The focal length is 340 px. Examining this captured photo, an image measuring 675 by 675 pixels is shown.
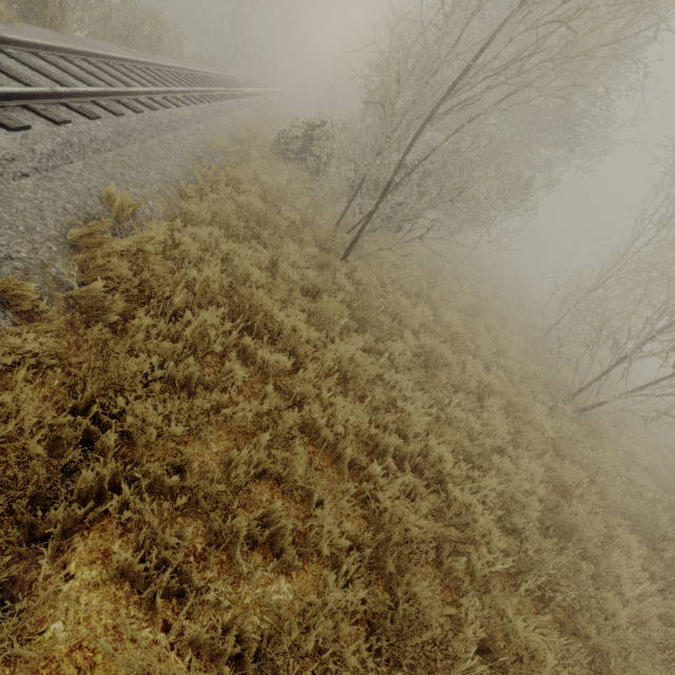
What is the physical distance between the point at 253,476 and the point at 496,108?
29.2 feet

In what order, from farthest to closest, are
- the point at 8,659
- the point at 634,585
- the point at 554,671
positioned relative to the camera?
the point at 634,585 > the point at 554,671 > the point at 8,659

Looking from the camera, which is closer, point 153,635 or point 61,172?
point 153,635

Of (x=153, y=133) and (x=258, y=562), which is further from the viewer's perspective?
(x=153, y=133)

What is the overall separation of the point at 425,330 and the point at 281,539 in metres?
5.82

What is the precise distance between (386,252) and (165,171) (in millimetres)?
6861

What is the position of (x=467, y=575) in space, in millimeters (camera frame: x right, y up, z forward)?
(1459, -2663, 3779)

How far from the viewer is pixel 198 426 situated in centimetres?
341

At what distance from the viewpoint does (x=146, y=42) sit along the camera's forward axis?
16172mm

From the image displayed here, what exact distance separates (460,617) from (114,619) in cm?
303

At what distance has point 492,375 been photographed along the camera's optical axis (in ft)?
23.6

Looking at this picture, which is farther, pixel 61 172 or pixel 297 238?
pixel 297 238

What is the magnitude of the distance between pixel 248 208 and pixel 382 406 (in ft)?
19.6

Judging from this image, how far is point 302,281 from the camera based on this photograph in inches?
253

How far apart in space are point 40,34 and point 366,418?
12701mm

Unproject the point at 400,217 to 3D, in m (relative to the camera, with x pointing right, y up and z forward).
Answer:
(1.50, 2.87, 8.08)

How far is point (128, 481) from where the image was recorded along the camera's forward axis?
262 centimetres

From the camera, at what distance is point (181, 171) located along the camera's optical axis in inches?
275

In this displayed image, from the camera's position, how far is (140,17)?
15570mm

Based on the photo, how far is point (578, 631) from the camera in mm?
3615

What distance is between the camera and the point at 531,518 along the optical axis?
4871 mm

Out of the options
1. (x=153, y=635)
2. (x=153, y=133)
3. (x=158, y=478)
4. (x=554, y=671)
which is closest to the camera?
(x=153, y=635)
